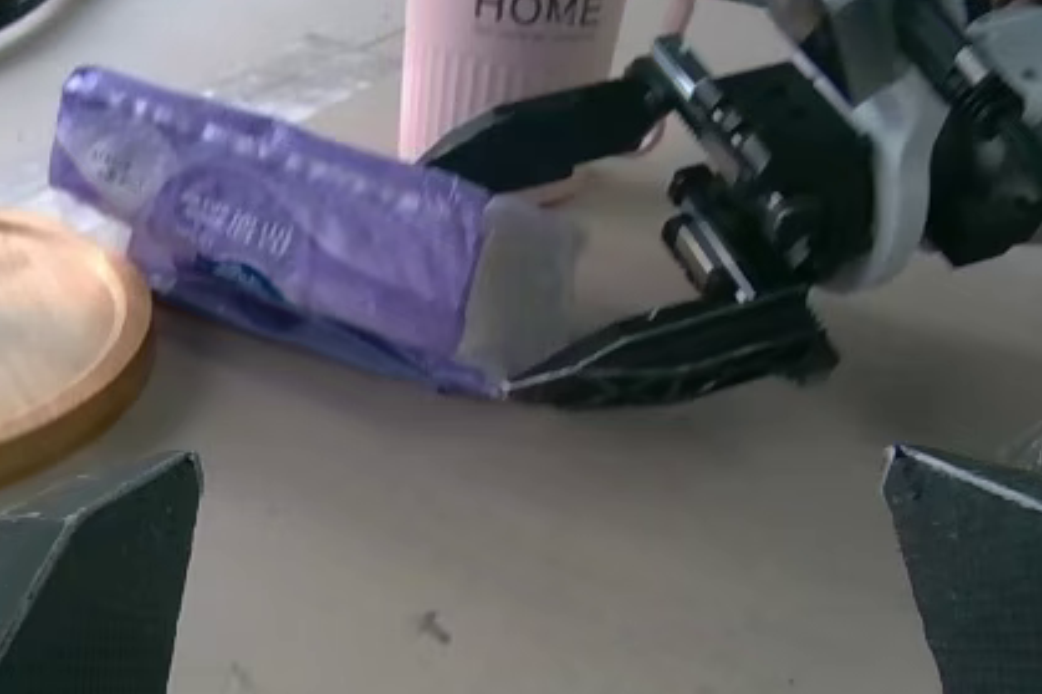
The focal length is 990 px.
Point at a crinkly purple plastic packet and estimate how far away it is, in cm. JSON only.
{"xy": [331, 247], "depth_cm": 22.5}
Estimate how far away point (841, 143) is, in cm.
24.2
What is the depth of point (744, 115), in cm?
25.0
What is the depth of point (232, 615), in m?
0.20
